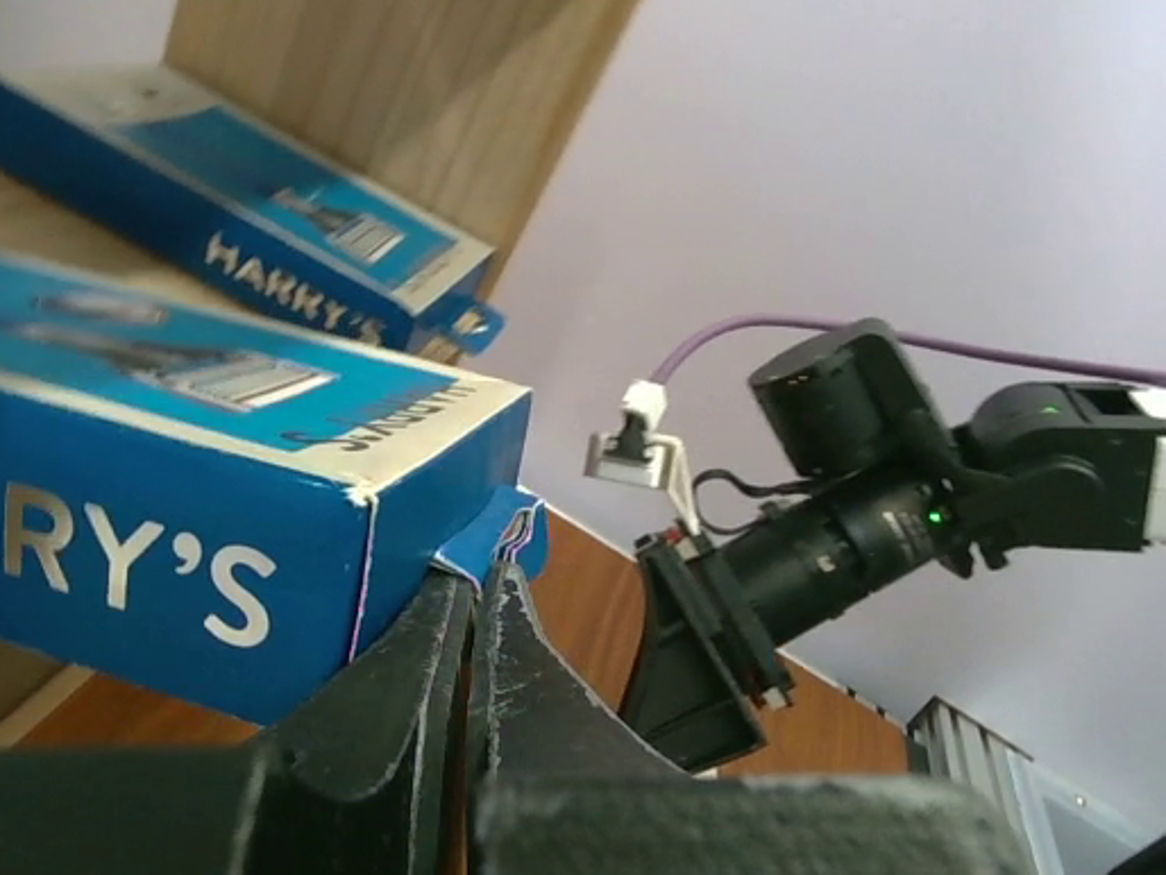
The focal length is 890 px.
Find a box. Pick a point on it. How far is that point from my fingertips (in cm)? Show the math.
Where the fingertips would meet: at (478, 584), depth ≈ 14.8 cm
Box: at (141, 148), depth ≈ 33.8 cm
Forward = object depth - fingertip depth = 33.8 - 14.8 = 19.0 cm
Right of the fingertips ≈ -14.0 cm
Down from the fingertips ≈ -13.6 cm
Straight-line distance = √(forward² + right² + down²) = √(19.0² + (-14.0)² + (-13.6)²) = 27.2 cm
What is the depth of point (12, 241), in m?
0.31
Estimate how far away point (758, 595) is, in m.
0.41
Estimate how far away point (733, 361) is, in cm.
71.9
